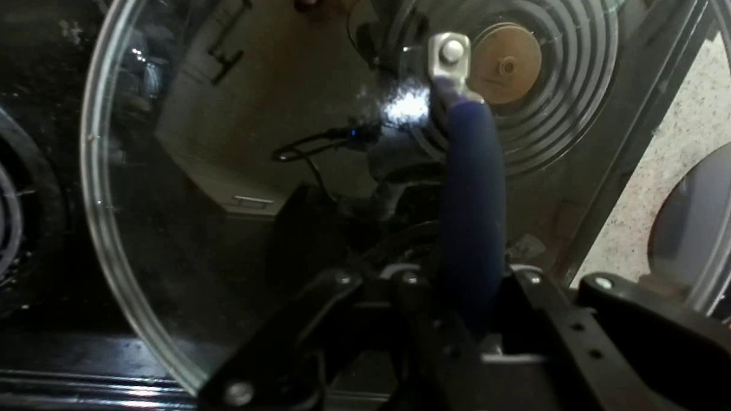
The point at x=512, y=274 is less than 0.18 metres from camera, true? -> Yes
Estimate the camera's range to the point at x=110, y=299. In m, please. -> 0.393 metres
